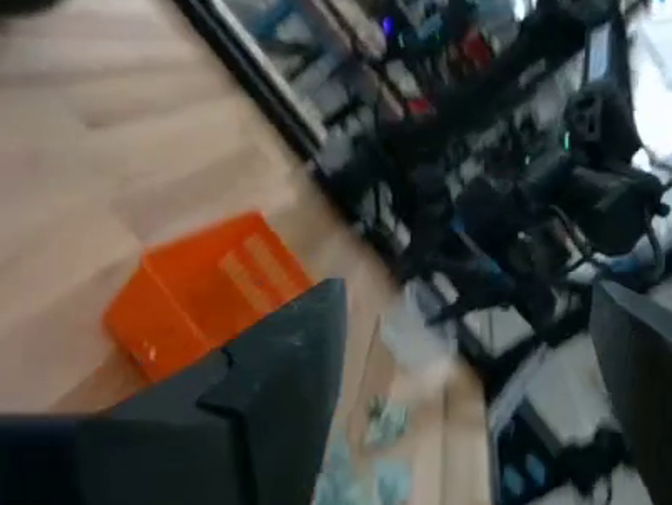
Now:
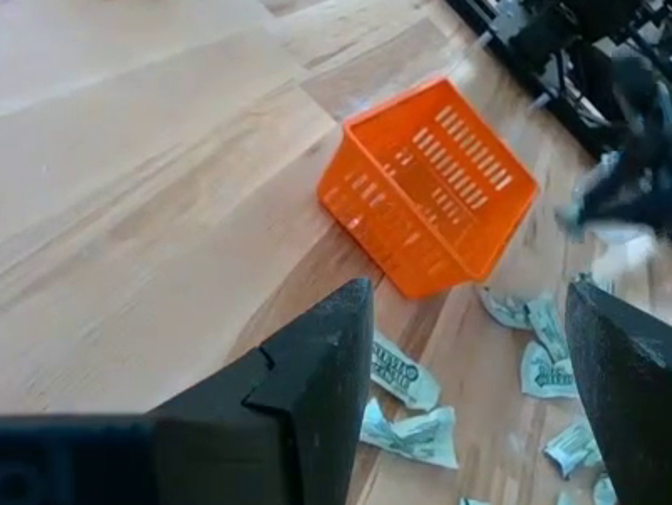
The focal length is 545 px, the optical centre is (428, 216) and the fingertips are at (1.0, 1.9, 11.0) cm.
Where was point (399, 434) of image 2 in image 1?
out of view
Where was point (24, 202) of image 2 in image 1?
out of view
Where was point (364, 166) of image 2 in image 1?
[156, 294]
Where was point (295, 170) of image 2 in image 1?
[82, 293]
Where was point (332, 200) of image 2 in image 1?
[119, 325]
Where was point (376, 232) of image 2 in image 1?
[162, 359]
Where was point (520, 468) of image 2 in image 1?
out of view
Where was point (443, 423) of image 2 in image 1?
out of view
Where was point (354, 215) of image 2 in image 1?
[142, 341]
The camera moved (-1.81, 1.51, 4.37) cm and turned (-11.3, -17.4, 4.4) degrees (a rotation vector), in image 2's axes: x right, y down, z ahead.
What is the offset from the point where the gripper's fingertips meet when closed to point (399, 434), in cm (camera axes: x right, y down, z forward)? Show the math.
Match in image 1: out of view, so can't triangulate
Depth by eye ≈ 26.5 cm
Right of the camera = (x - centre x) · depth / focal length = (399 - 428) · 26.5 / 545 = -1.4 cm
Down from the camera = (y - centre y) · depth / focal length = (434 - 216) · 26.5 / 545 = 10.6 cm
From the fingertips = (right, down, depth) - fingertips = (-1.4, 10.6, 26.5) - (1.0, 1.9, 11.0) = (-2.4, 8.7, 15.5) cm
Is that point where the fingertips would close? no
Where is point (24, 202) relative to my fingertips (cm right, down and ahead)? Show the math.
Match in image 1: out of view, so can't triangulate
Depth by eye ≈ 21.5 cm
Right of the camera ≈ -16.2 cm
Down from the camera ≈ -0.6 cm
From the fingertips = (right, down, depth) - fingertips = (-16.2, -0.6, 21.5) - (1.0, 1.9, 11.0) = (-17.2, -2.5, 10.5) cm
Is that point where the fingertips would close? no
